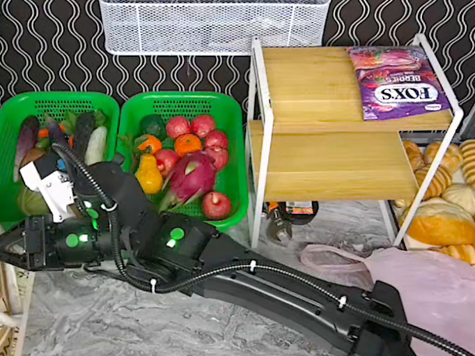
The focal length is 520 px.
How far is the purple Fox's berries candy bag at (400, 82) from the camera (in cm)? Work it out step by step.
Physical size ≈ 12.5 cm
Endpoints: (359, 82), (442, 82)
Size in pixels = 442 - 359 = 83 px
Depth = focal length · physical size / size in pixels = 520 · 12.5 / 83 = 78.3 cm
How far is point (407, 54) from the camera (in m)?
0.835
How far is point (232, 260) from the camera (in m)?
0.558
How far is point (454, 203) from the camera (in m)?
1.055
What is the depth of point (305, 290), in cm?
52.9
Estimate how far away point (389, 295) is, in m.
0.535
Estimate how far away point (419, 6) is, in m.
1.018
